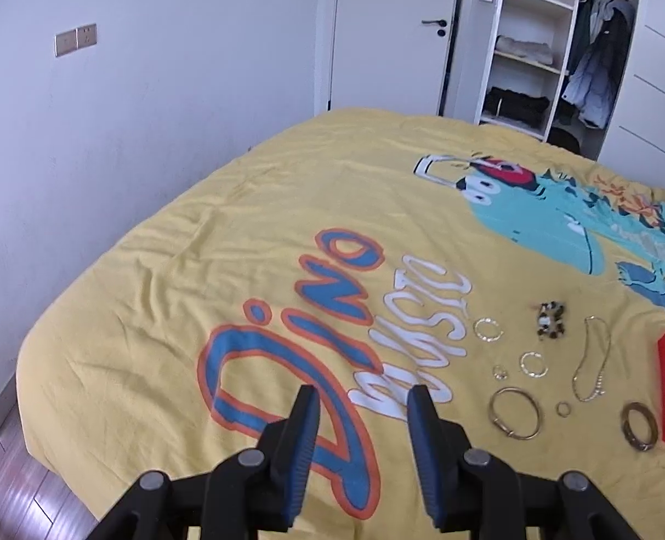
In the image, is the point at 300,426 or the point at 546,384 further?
the point at 546,384

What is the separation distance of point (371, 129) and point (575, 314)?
0.827 meters

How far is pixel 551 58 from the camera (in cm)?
116.9

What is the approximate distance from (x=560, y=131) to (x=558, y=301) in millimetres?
1805

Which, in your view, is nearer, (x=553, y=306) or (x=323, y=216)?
(x=553, y=306)

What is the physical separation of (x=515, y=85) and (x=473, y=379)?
191.7 cm

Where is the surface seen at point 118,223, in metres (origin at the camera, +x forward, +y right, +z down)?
(1.178, -0.885, -0.211)

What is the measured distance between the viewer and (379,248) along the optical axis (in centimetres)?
51.7

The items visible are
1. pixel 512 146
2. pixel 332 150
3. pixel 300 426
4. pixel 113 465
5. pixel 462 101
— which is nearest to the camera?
pixel 300 426

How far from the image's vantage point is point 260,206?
624 mm

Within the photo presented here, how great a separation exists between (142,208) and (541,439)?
5.006 feet

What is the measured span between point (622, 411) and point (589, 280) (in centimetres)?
26.8

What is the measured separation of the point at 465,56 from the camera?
1.622 metres

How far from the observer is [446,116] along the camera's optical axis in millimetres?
1928

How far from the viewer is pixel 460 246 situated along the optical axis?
1.759 ft

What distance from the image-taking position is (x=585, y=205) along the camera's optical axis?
2.350ft

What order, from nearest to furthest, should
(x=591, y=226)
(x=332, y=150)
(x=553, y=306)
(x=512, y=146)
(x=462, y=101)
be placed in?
(x=553, y=306) < (x=591, y=226) < (x=332, y=150) < (x=512, y=146) < (x=462, y=101)

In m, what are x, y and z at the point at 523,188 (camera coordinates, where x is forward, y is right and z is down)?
(0.733, 0.471, -0.217)

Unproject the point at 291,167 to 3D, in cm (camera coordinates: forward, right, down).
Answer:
(76.8, -9.8, -24.3)

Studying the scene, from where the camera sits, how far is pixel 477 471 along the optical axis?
65 mm

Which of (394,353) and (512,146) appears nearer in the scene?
(394,353)

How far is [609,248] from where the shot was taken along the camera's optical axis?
0.567 m

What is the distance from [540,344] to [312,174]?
0.569 meters
